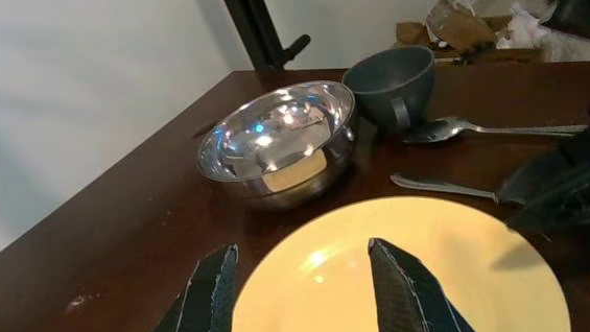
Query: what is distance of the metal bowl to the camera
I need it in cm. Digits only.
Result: 44.2
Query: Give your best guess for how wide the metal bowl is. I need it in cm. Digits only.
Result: 13.9
